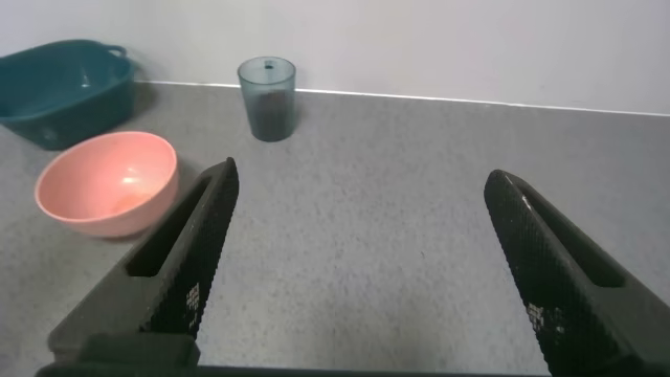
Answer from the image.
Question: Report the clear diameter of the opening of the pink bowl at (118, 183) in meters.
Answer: 0.141 meters.

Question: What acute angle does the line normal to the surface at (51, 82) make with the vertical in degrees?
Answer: 70 deg.

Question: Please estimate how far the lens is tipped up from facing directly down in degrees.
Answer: 44 deg.

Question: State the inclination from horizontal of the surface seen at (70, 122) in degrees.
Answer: 70 deg.

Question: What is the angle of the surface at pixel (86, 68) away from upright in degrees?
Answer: 22 deg.

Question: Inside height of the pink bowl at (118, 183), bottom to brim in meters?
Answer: 0.061 meters.

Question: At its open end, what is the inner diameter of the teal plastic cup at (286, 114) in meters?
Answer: 0.097 meters.

